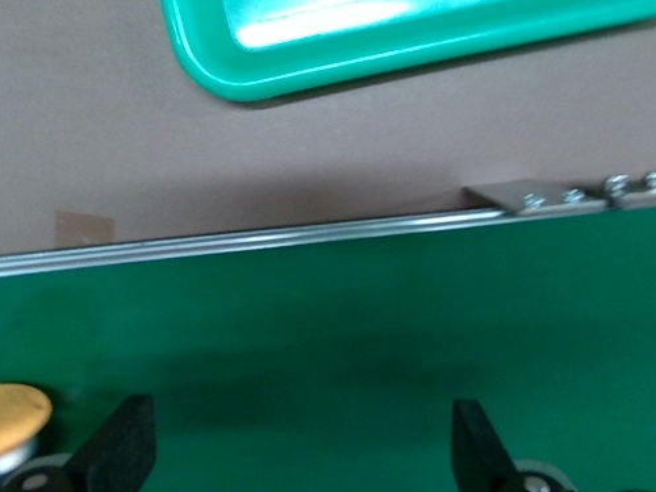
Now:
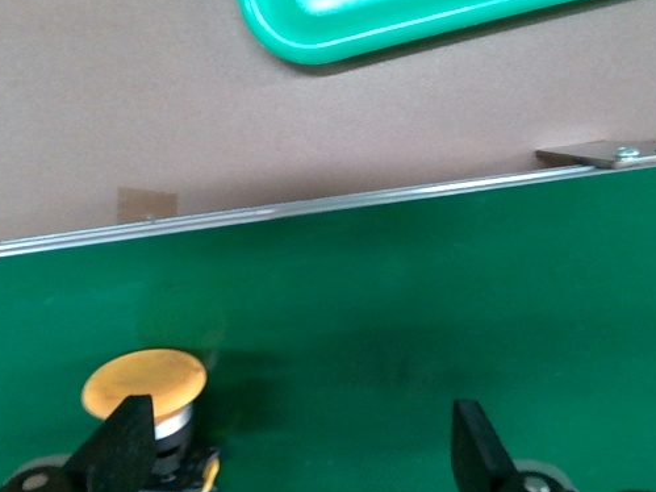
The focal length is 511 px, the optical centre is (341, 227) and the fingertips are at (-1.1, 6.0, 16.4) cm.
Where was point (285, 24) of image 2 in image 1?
[216, 61]
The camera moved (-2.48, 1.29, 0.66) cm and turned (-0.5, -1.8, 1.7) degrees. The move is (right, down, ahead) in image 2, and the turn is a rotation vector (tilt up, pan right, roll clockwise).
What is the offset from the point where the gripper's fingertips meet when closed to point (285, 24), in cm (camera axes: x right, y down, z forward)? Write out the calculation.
Same point in image 1: (216, 61)
Lens distortion: small
Corrected for the turn = (216, 61) rotated by (0.5, 1.8, -1.7) degrees = (228, 61)
Shift in x = 228 − 285 = -57 px
Pixels from centre = 228 − 341 = -113 px
Depth = (focal length × move right − pixels from centre × move ahead) ÷ shift = (511 × (-2.48) − (-113) × 0.66) ÷ (-57) = (-1267.28 − (-74.58)) ÷ (-57) = -1192.7 ÷ (-57) = 20.9 cm
Right of the camera = (x − centre x) × depth ÷ focal length = (285 − 341) × 20.9 ÷ 511 = -2.3 cm
Down from the camera = (y − centre y) × depth ÷ focal length = (24 − 227) × 20.9 ÷ 511 = -8.3 cm
Offset = (right, down, depth) − fingertips = (-2.3, -8.3, 20.9) − (-1.1, 6.0, 16.4) = (-1.2, -14.3, 4.5) cm
Between the fingers? no
